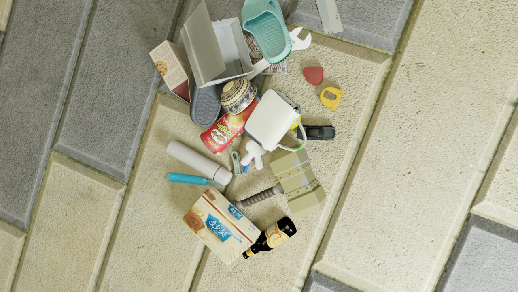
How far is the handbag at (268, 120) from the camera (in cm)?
102.5
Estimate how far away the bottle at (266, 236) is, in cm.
112.0
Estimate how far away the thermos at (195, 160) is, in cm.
117.0
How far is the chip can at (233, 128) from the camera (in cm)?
112.0
